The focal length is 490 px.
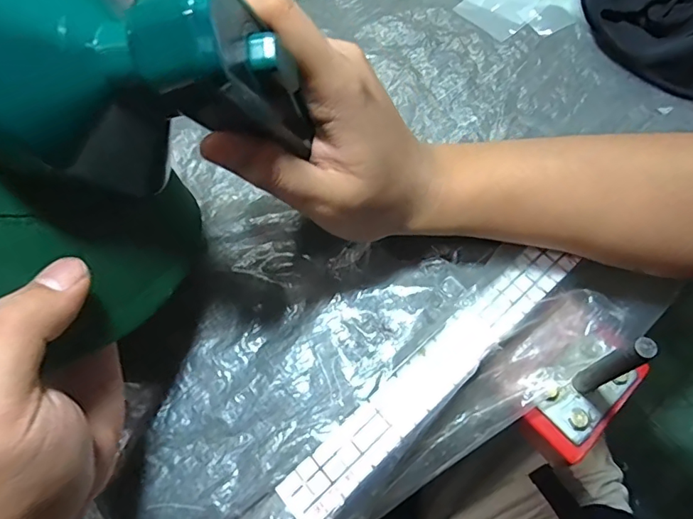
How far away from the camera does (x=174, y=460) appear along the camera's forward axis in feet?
0.866

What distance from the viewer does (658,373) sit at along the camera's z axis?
1.043 m

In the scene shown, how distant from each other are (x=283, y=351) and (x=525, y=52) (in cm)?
28.6

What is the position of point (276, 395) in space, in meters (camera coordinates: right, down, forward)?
(-0.036, 0.073, 0.274)

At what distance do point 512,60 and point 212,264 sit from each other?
0.264 metres

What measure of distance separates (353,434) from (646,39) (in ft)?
1.156

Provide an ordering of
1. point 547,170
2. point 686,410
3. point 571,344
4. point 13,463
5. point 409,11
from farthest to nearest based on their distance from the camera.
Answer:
point 686,410 → point 409,11 → point 571,344 → point 547,170 → point 13,463

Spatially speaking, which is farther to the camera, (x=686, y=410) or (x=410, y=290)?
(x=686, y=410)

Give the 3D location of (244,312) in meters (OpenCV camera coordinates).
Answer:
(-0.058, 0.031, 0.297)

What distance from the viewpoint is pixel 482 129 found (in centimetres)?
33.6

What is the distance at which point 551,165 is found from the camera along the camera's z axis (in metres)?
0.254

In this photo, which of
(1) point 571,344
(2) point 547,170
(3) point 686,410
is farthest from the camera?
(3) point 686,410

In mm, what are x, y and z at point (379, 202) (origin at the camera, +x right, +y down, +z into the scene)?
(17, -28, 240)

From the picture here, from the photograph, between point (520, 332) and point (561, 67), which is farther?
point (561, 67)

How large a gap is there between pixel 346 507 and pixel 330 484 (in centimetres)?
1.4

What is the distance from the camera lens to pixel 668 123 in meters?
0.329

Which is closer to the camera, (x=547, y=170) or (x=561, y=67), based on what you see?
(x=547, y=170)

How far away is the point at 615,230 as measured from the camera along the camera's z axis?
9.87 inches

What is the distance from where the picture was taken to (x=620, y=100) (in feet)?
1.114

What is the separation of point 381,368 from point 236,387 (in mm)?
79

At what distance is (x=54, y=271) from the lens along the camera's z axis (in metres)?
0.182

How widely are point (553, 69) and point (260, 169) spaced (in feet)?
0.870

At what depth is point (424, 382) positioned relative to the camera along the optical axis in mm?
271
